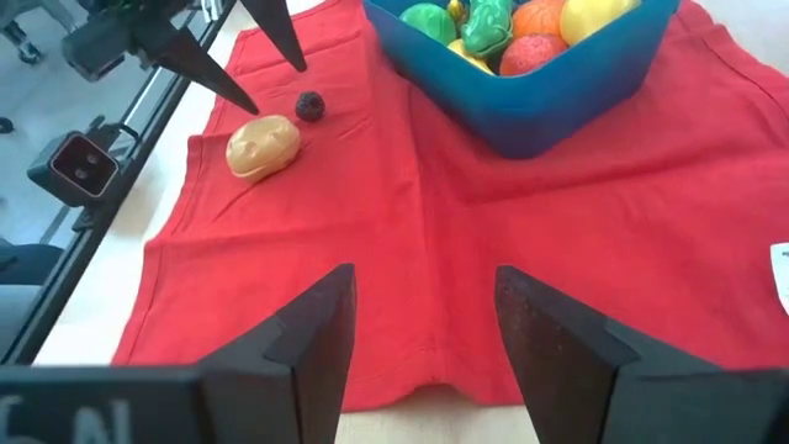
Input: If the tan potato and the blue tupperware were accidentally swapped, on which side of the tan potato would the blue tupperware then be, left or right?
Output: left
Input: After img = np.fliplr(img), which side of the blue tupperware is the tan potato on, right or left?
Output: right
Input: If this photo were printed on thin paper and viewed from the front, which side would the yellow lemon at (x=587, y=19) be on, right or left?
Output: right
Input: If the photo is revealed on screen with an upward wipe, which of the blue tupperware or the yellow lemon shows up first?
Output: the blue tupperware
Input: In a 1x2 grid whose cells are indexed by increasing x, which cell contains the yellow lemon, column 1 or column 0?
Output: column 1
